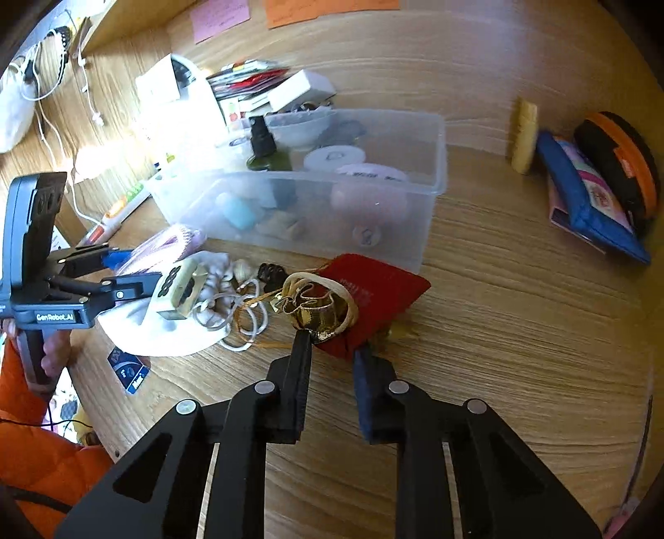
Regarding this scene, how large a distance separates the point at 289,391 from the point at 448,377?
3.72 inches

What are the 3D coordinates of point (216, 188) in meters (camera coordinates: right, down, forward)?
(-0.084, -0.066, 0.172)

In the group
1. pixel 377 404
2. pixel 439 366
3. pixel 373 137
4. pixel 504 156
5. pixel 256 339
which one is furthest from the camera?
pixel 504 156

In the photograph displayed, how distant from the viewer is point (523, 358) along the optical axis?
11.8 centimetres

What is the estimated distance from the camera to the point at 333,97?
332mm

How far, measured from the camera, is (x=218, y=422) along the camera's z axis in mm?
63

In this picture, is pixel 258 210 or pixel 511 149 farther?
pixel 511 149

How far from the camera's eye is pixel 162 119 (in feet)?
1.004

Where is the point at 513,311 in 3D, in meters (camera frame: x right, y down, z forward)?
(0.125, 0.024, 0.140)

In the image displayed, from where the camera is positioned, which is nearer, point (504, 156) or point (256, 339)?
point (256, 339)

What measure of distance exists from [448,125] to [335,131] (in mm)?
176

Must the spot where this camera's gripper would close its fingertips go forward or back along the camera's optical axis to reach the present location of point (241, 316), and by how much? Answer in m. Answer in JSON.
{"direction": "forward", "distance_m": 0.043}

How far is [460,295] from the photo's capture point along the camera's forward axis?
156 millimetres

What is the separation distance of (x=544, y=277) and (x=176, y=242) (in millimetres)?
288

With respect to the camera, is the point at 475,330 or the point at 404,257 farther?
the point at 404,257

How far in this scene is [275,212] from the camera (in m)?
0.174

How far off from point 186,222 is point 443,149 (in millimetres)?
240

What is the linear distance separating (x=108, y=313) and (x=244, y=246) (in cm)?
13.4

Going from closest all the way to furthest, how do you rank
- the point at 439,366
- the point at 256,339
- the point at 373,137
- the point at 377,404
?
the point at 377,404
the point at 439,366
the point at 256,339
the point at 373,137

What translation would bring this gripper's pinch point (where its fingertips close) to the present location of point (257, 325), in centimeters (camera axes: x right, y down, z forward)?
(-4.9, -0.3, 3.7)

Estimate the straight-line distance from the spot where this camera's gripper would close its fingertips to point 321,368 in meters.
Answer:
0.021

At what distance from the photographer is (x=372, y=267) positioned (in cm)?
14.0

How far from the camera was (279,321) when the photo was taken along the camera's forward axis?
0.546 feet

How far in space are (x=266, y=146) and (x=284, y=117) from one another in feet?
0.321

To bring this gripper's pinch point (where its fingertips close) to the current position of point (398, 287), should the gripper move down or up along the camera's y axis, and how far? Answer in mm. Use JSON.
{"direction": "up", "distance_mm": 30}

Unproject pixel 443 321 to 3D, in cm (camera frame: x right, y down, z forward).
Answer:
(7.1, 2.9, 14.7)

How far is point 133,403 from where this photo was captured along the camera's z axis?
13.2cm
